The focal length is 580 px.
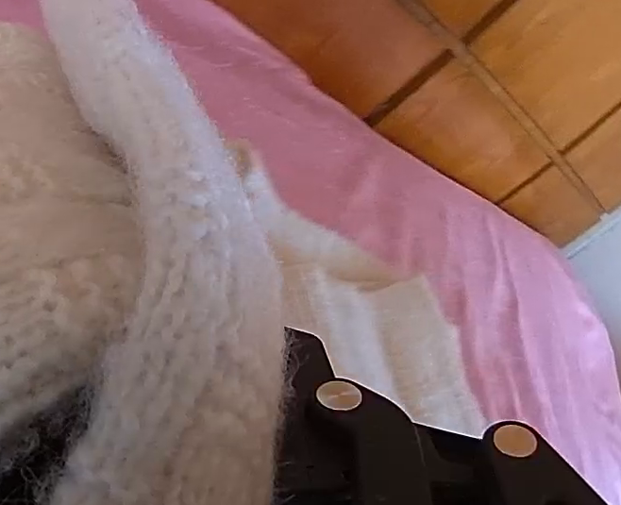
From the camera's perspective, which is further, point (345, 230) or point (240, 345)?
point (345, 230)

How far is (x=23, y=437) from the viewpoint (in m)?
0.060

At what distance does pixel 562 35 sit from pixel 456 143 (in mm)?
225

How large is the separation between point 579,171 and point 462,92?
1.333ft

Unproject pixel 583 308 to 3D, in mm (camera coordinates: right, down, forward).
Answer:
(511, 120, 1015)

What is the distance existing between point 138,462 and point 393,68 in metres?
0.678

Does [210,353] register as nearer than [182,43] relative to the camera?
Yes

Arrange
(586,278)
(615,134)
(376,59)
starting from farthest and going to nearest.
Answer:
(586,278) → (615,134) → (376,59)

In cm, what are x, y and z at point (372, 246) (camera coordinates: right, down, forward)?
(5.0, -0.4, 47.3)

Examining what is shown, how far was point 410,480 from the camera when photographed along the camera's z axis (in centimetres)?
7.1

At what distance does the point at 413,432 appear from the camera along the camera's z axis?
8.1cm

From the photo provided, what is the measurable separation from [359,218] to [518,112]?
46.6cm

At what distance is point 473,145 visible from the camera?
0.857 metres

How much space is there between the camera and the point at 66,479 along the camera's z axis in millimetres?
59

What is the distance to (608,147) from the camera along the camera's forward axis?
975 millimetres

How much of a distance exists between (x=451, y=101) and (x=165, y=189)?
739mm

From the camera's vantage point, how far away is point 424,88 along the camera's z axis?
2.385 feet

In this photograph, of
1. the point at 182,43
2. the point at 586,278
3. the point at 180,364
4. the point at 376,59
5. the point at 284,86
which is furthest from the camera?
the point at 586,278

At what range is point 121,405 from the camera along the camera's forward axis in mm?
63

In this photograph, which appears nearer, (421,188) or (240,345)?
(240,345)

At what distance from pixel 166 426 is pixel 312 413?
0.028 m

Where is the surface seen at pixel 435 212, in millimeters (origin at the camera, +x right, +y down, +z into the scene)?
(142, -41, 658)

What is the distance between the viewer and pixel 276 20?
57.9cm
